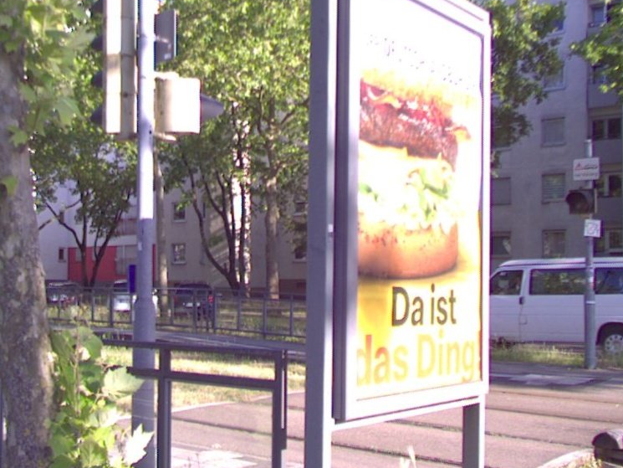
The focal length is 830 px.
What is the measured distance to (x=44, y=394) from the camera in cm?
959

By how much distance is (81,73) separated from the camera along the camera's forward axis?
11.3ft

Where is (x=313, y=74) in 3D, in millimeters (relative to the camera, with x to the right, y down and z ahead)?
(-4, -635, 3456)

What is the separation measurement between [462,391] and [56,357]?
7.58 metres

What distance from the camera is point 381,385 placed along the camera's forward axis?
11.8m

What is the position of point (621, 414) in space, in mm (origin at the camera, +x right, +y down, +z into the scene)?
(3217, 1859, 9245)

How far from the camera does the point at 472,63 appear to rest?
426cm

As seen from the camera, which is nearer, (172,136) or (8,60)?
(8,60)

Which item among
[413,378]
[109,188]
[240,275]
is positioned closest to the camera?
[413,378]

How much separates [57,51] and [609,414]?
7.74m

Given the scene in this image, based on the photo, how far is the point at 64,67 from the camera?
10.9 feet

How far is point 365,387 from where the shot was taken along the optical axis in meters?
11.5

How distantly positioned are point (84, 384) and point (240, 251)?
3806 cm

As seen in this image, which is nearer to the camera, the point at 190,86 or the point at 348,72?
the point at 348,72

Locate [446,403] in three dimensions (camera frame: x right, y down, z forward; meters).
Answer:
(1.56, 1.94, 10.07)

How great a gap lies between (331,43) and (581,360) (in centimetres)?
1189

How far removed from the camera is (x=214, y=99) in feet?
19.6

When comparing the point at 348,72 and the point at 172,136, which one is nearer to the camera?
the point at 348,72

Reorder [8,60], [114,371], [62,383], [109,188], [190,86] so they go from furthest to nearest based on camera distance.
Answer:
[109,188]
[114,371]
[62,383]
[190,86]
[8,60]

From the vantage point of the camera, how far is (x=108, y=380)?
11.2m

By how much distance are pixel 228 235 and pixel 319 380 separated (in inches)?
1217

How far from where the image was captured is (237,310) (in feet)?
57.8

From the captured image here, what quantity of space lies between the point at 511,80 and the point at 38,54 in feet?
106
